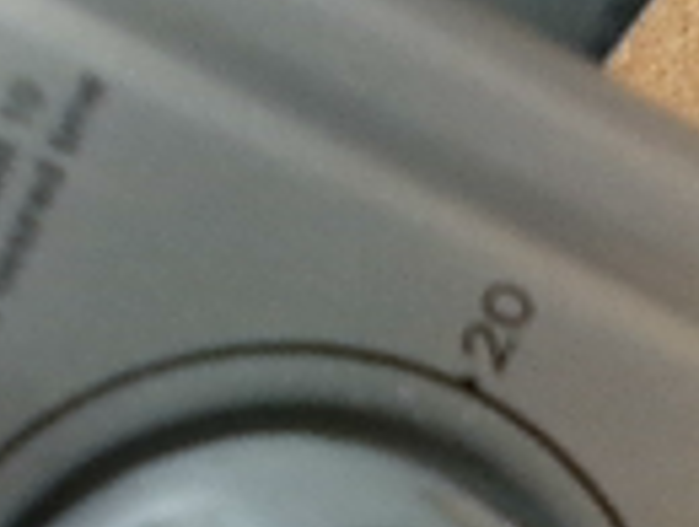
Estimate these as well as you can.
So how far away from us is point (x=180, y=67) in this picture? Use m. About 0.078m.
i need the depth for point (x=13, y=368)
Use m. The depth is 0.078m.
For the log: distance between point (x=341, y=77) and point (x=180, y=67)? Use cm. About 0.8cm apart.
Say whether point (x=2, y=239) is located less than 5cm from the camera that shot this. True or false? False.
